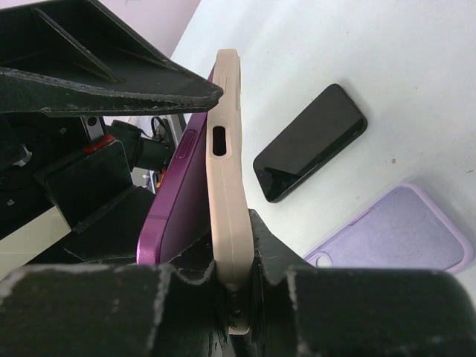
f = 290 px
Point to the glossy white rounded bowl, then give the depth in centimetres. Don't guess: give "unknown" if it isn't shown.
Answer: unknown
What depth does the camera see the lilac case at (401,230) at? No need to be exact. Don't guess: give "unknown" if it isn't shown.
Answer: 24 cm
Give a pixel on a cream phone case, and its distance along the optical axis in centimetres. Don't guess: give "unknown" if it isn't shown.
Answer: (227,148), 11 cm
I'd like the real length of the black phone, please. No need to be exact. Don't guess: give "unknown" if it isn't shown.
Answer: 14 cm
